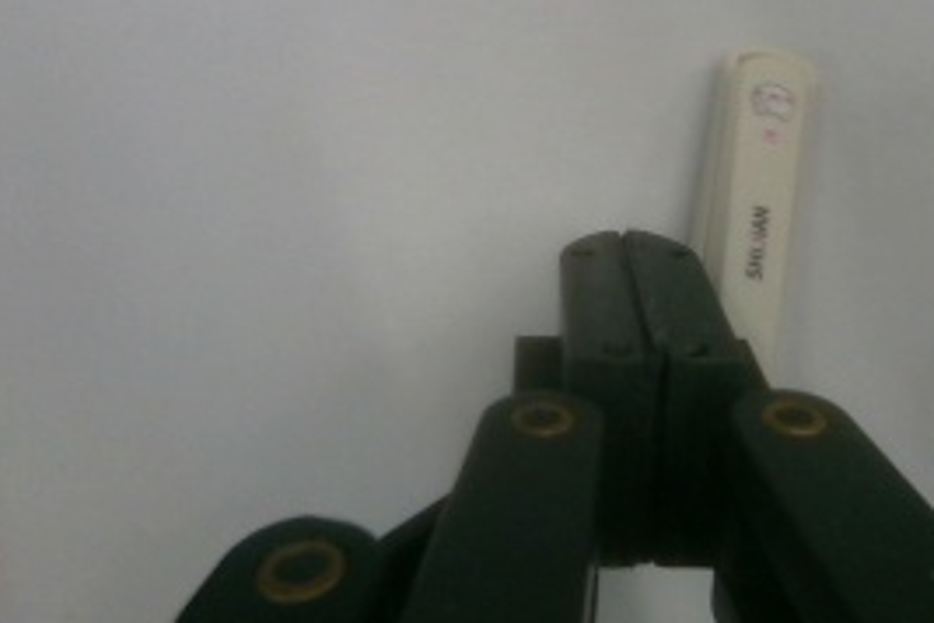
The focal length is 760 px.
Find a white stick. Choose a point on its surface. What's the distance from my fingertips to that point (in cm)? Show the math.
Where the fingertips would meet: at (611, 286), depth ≈ 11.2 cm
White stick: at (757, 197), depth ≈ 12.2 cm
Forward = object depth - fingertip depth = 12.2 - 11.2 = 1.0 cm
Right of the fingertips ≈ 2.4 cm
Down from the fingertips ≈ -1.4 cm
Distance = √(forward² + right² + down²) = √(1.0² + 2.4² + (-1.4)²) = 3.0 cm
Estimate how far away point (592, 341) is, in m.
0.077
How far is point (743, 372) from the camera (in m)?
0.073
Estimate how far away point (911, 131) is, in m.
0.129
